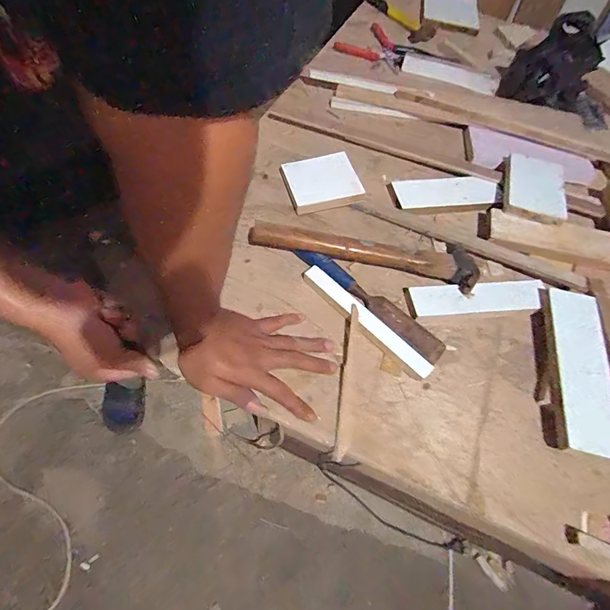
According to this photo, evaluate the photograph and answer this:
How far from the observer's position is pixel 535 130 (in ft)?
2.27

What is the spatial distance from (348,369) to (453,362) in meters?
0.14

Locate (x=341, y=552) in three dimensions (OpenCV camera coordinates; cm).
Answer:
(9.5, 63.5, 98.7)

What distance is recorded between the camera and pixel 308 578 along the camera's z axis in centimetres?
95.6

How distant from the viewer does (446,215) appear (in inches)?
24.18

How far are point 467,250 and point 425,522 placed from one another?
81.3 centimetres

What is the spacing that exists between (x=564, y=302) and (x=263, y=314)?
0.40 metres

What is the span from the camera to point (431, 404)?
457mm

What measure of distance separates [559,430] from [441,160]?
1.561ft

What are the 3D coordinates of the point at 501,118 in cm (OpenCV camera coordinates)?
(36.1, -34.1, 70.3)

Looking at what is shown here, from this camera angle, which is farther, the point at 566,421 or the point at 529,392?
the point at 529,392

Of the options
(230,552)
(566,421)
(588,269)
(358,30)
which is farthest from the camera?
(230,552)

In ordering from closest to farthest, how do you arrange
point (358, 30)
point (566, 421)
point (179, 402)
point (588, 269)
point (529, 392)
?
point (566, 421) → point (529, 392) → point (588, 269) → point (358, 30) → point (179, 402)

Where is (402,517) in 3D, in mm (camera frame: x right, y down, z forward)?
(266, 577, 1042)

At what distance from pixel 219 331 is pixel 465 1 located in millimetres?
1038

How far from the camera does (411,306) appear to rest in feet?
1.68

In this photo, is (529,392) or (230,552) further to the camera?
(230,552)

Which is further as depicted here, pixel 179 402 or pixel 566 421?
pixel 179 402

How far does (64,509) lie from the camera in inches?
38.97

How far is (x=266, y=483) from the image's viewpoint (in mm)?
1084

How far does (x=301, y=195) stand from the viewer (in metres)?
0.58

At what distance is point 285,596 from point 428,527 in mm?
408

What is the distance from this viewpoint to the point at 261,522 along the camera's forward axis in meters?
1.03
